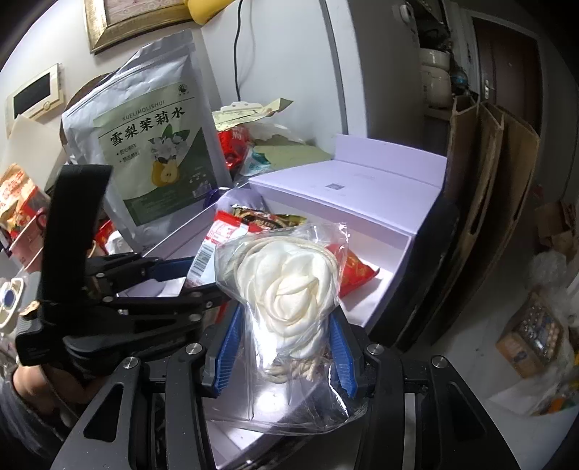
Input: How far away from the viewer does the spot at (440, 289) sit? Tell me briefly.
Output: The spot at (440, 289) has a depth from the camera of 442 mm.
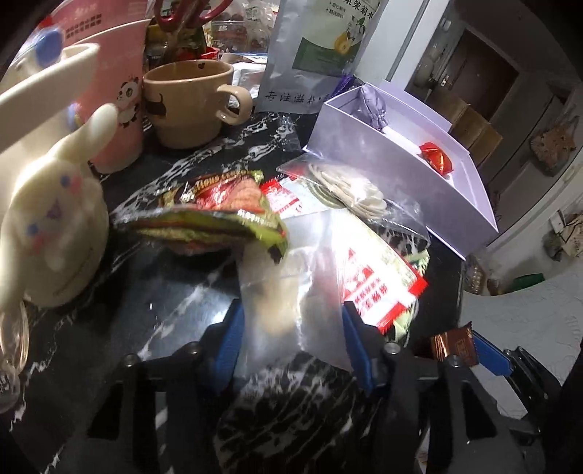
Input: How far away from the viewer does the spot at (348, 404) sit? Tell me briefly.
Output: The spot at (348, 404) has a depth from the camera of 108 mm.
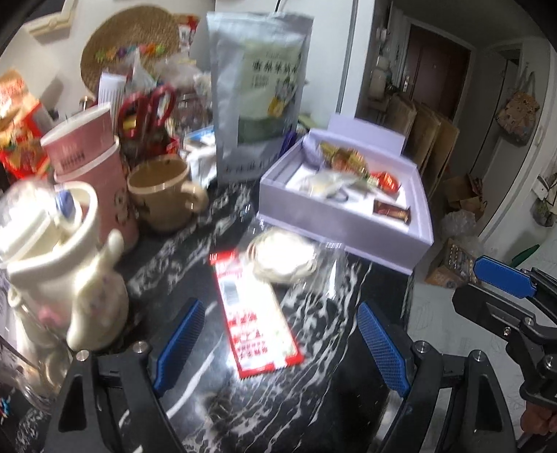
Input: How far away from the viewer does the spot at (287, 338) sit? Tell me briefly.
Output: The spot at (287, 338) has a depth from the camera of 181 mm.
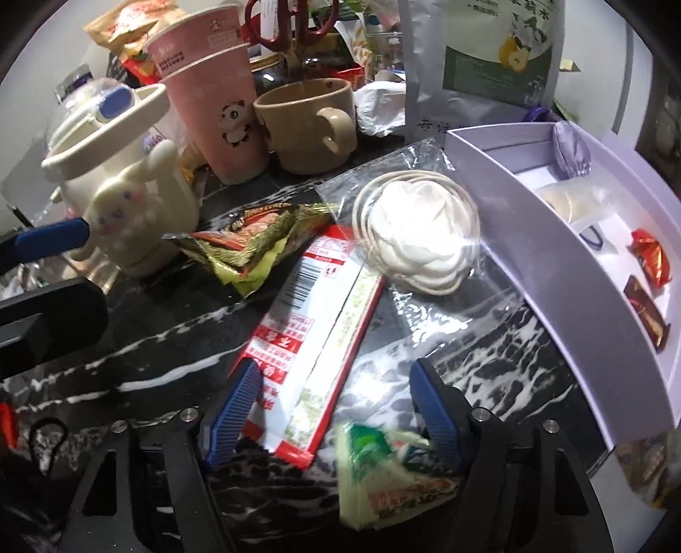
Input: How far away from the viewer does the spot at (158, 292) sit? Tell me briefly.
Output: The spot at (158, 292) has a depth from the camera of 173 mm.
